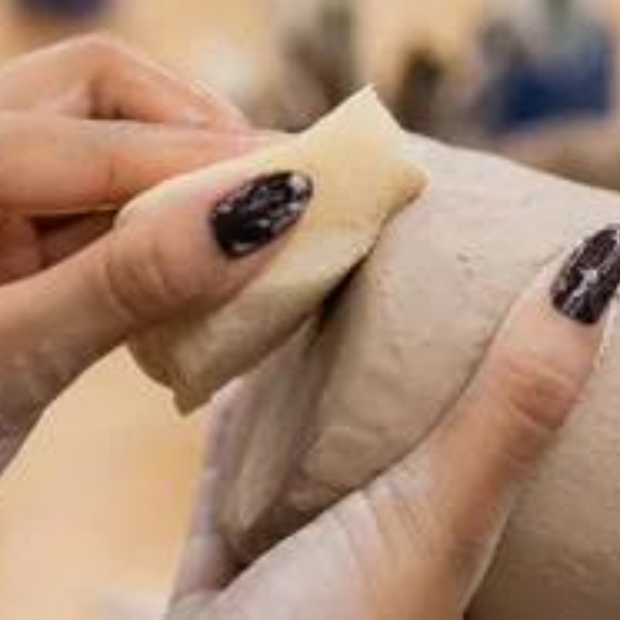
Prompt: If I drew a straight line from the beige sponge at pixel (308,255) to the point at (525,421), how long would it be?
Response: ~5.7 centimeters

Prompt: What is the distance between the point at (608,408) and the point at (431,411), measured point to point?
Response: ~3.7 centimeters

Prompt: In this picture, how far from the camera is the beige sponge?
Response: ~61.3 centimeters

Prompt: Can you tell how far the point at (431,411) is from the camera?
Response: ~61.8 centimeters

Prompt: How far does the camera sit from the point at (525,421)?
Response: ~59.5 centimeters

